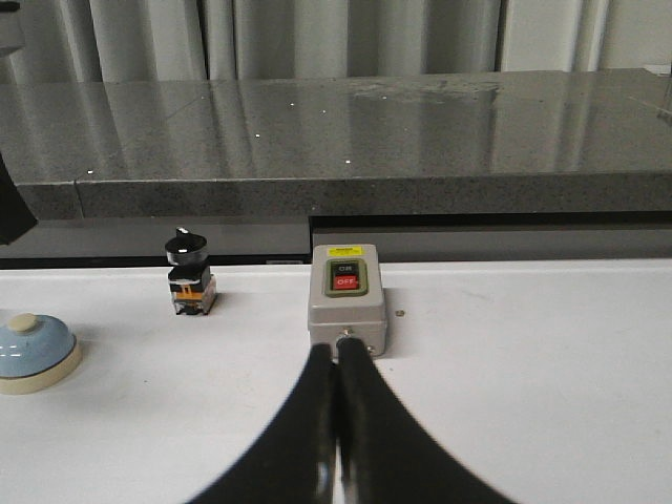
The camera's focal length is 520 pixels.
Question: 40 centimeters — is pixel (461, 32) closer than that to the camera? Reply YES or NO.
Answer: NO.

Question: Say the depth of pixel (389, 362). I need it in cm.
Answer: Maybe 39.2 centimeters.

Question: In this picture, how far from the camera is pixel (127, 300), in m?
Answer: About 0.483 meters.

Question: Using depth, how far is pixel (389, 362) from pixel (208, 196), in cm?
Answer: Best guess: 23.6 centimeters.

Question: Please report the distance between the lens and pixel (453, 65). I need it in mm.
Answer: I'd estimate 1094 millimeters.

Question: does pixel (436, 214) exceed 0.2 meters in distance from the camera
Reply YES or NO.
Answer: YES.

